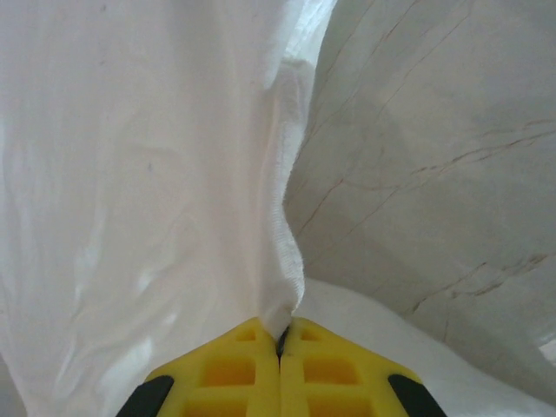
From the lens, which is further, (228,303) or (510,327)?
(228,303)

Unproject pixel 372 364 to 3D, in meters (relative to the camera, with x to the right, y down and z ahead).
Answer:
(0.019, 0.030, 0.066)

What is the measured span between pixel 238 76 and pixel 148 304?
0.619 feet

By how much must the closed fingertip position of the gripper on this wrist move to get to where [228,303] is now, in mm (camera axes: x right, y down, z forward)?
(-31, 26, 130)

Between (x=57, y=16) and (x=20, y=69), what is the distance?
85mm

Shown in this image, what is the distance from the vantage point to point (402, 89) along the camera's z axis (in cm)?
14.1

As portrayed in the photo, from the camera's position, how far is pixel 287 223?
183 mm

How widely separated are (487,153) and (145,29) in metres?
0.208

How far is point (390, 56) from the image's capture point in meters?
0.141

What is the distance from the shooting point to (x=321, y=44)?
156mm

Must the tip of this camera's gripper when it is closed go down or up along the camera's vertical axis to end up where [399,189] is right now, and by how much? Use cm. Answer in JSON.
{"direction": "up", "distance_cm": 4.4}

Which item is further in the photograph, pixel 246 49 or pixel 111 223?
pixel 111 223

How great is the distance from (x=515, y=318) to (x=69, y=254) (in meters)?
0.354

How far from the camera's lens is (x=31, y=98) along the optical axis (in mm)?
314

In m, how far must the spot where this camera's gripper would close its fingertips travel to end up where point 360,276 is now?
0.085

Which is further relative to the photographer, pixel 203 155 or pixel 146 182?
pixel 146 182

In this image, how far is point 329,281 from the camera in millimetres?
177

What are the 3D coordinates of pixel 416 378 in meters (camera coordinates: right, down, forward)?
(0.026, 0.031, 0.063)

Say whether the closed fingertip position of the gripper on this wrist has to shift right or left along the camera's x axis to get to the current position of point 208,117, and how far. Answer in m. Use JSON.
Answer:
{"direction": "left", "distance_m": 0.040}

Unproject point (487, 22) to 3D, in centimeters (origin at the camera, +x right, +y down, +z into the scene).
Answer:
(7.7, -6.7, 12.1)

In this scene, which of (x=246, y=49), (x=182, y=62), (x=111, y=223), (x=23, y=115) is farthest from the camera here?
(x=23, y=115)

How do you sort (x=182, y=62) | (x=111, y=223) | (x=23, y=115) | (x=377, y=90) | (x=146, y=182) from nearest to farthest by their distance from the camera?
(x=377, y=90) → (x=182, y=62) → (x=146, y=182) → (x=111, y=223) → (x=23, y=115)

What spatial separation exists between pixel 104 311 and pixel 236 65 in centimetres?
25.4

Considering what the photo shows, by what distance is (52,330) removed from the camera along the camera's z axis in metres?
0.389

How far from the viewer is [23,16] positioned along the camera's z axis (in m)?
0.294

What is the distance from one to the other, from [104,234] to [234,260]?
142 millimetres

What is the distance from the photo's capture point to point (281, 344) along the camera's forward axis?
75 millimetres
